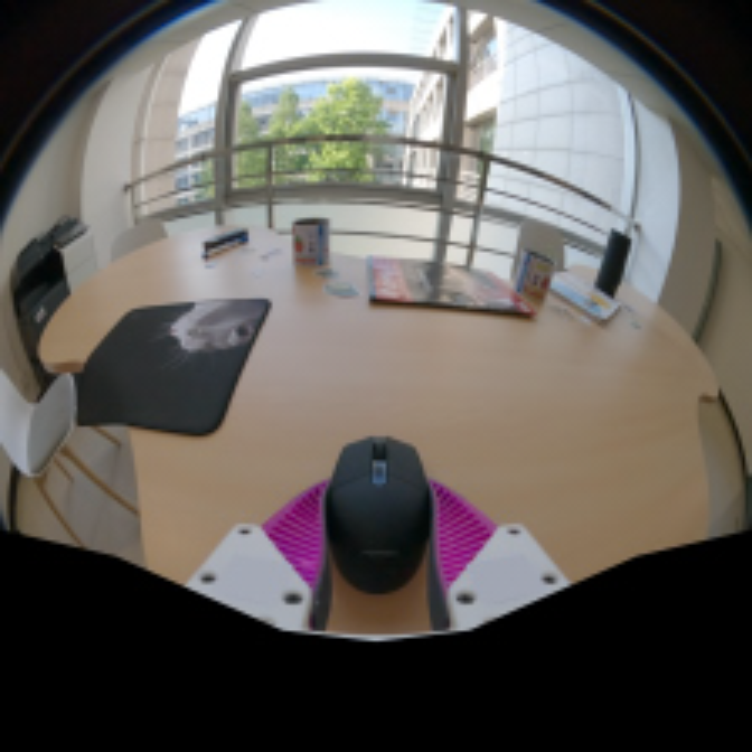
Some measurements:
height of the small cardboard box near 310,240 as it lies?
82 mm
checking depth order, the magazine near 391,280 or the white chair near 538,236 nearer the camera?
the magazine
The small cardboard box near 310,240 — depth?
482 mm
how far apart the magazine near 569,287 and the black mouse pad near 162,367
807 mm
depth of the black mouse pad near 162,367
276 mm
